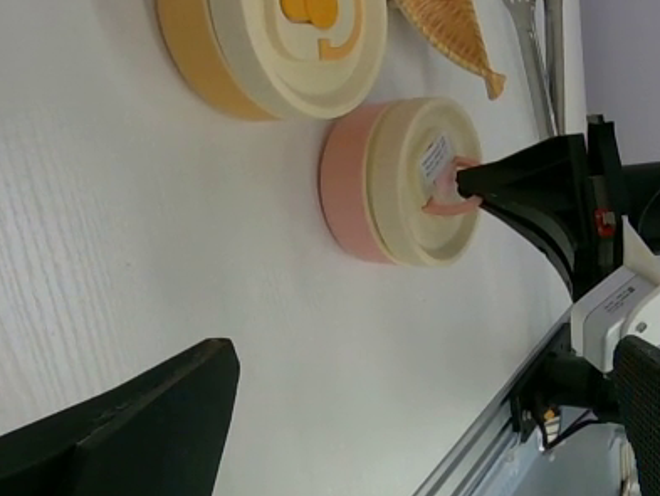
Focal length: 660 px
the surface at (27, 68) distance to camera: 298 mm
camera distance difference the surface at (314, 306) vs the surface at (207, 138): 75 mm
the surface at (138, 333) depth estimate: 343 mm
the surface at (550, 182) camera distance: 401 mm
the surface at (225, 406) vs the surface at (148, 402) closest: the surface at (148, 402)
